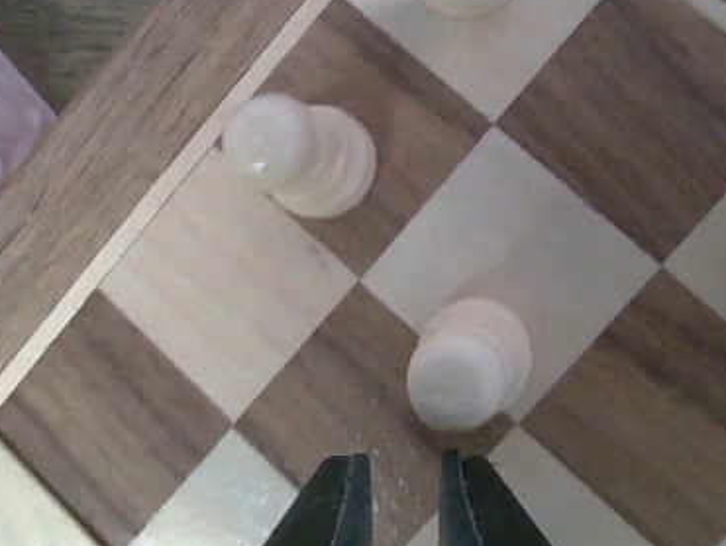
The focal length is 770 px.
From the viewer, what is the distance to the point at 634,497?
106 mm

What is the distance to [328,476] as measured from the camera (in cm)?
8.5

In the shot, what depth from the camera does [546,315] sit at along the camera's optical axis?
0.354ft

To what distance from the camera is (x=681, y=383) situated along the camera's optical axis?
10.5cm

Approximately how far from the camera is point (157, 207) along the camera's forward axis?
0.393 ft

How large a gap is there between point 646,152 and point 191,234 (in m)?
0.068

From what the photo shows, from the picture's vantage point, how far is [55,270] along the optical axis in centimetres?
12.4

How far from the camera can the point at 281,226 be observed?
116 millimetres

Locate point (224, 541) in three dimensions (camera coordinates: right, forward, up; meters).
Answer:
(-0.021, 0.119, -0.041)

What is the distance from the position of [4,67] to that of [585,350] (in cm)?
12.0

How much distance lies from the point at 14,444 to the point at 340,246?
0.063 m

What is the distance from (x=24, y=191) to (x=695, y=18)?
0.105 metres

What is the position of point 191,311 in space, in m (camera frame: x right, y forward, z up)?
(-0.026, 0.119, -0.006)

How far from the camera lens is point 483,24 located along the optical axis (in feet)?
0.355

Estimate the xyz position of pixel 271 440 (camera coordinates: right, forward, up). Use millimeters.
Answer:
(-14, 117, -25)

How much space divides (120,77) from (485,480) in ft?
0.271

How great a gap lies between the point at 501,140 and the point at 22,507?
0.313 feet

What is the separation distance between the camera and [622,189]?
0.345 ft
